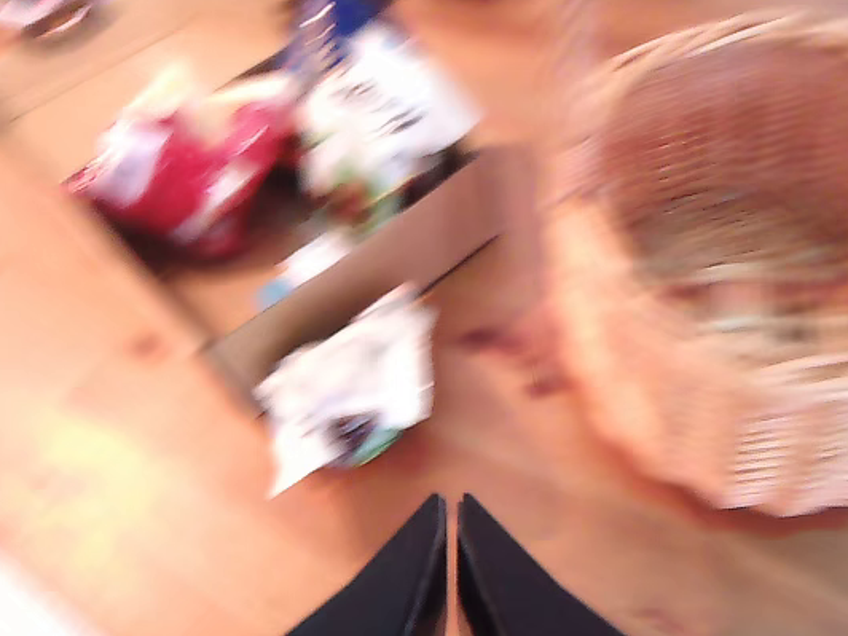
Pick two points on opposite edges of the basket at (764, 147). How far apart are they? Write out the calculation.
Physical size ≈ 22.0 cm
Opposite edges: (743, 18), (743, 506)
Apparent size = 506 - 18 = 488 px
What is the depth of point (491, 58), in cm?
57.4
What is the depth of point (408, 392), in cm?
31.9
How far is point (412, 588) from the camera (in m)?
0.094
